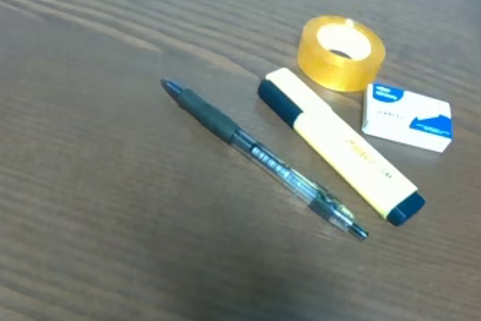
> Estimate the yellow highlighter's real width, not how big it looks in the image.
~2.3 centimetres
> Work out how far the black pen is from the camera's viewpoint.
~25.5 centimetres
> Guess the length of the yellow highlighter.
~11.6 centimetres
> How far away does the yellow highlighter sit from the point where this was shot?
~25.5 centimetres
